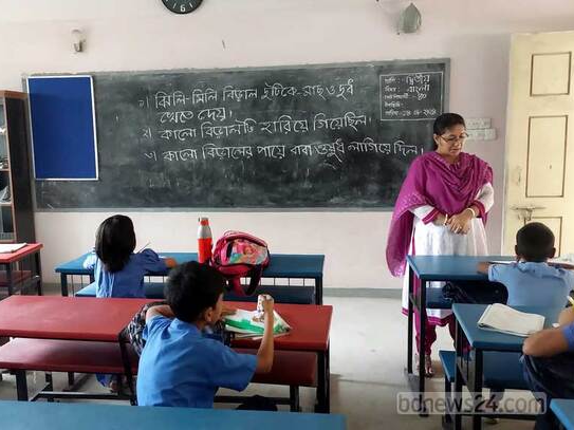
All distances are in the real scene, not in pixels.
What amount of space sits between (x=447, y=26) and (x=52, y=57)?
11.0ft

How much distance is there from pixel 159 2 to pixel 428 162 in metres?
2.79

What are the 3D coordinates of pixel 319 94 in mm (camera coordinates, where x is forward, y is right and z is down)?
(4633, 269, -998)

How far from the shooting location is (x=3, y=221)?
511cm

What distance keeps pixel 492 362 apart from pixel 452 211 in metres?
1.11

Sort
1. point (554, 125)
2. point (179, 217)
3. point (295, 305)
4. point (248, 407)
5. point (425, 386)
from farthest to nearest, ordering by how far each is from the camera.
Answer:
point (179, 217) > point (554, 125) > point (425, 386) > point (295, 305) > point (248, 407)

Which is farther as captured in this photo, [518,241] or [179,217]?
[179,217]

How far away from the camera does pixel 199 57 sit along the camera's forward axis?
4.70 m

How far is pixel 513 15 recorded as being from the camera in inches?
173

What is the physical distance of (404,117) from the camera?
4.59m

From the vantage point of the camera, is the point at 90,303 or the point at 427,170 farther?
the point at 427,170

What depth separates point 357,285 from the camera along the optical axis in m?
4.89

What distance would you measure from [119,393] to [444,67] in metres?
3.49

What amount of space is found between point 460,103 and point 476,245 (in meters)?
1.72

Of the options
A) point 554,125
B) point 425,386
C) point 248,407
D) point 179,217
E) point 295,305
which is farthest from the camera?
point 179,217

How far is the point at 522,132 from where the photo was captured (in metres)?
4.18

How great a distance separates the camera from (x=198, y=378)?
157 cm

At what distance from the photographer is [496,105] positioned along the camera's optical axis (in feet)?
14.8

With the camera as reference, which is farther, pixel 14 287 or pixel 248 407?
pixel 14 287

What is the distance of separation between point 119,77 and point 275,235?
1.92 metres

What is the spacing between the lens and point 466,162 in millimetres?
3195

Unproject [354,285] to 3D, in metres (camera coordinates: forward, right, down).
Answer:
(4.89, 0.59, 0.62)

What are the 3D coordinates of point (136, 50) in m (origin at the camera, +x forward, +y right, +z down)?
(4.74, -1.29, -1.42)
